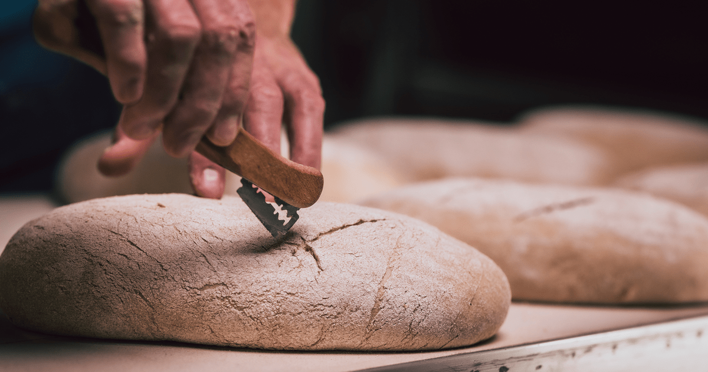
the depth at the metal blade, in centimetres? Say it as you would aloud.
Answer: Thirty-three centimetres
